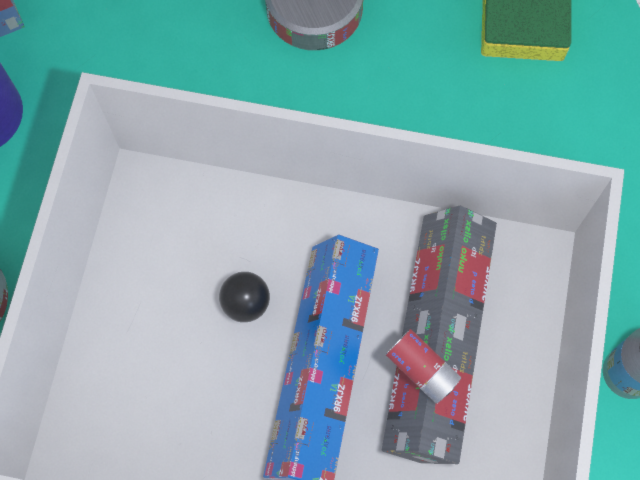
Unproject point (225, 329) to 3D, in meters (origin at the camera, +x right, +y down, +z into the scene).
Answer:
(-0.075, 0.071, 0.823)

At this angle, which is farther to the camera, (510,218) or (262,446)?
(510,218)

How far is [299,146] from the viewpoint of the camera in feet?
2.61

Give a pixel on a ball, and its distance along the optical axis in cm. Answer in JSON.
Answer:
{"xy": [244, 297], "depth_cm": 79.2}

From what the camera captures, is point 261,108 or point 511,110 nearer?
point 261,108

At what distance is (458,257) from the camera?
78.4 centimetres

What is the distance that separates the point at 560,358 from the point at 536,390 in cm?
3.1

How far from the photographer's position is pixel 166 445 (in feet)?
2.61

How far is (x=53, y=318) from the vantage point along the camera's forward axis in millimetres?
783

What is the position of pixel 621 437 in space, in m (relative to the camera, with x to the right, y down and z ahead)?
(0.231, 0.151, 0.796)

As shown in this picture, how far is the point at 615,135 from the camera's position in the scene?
0.88 m

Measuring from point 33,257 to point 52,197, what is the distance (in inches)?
1.80

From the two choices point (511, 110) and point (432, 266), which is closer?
point (432, 266)

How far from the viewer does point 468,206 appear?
841 millimetres

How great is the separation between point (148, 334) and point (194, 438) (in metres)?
0.09

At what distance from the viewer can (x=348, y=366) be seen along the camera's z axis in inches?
30.26

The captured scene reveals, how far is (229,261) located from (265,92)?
0.511ft

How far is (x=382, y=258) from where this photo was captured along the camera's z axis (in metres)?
0.84

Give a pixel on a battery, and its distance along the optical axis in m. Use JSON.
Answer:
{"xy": [423, 366], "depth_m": 0.727}
